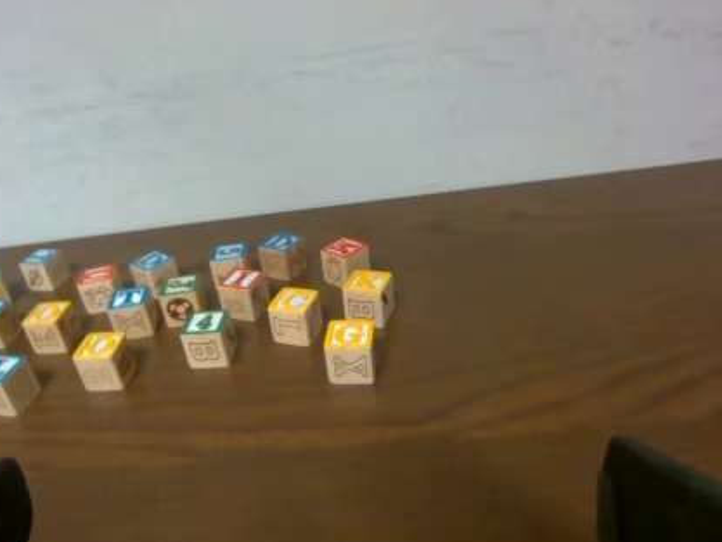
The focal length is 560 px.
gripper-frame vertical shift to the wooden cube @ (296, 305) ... down 10.1cm
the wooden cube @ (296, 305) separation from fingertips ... 30.4cm
